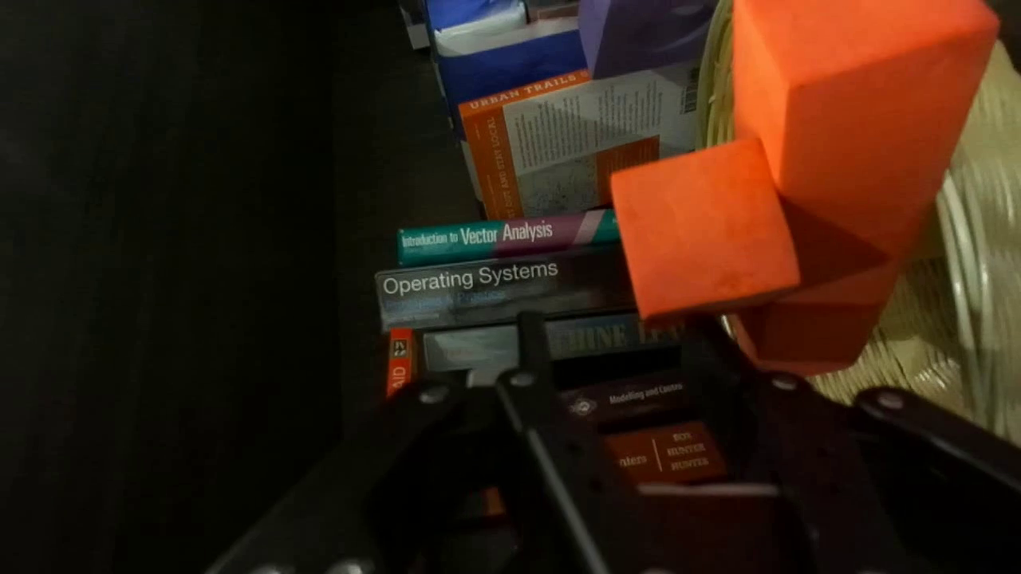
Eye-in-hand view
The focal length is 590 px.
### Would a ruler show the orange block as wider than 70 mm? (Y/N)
N

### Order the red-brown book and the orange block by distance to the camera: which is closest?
orange block

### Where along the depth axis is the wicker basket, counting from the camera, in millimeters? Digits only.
147

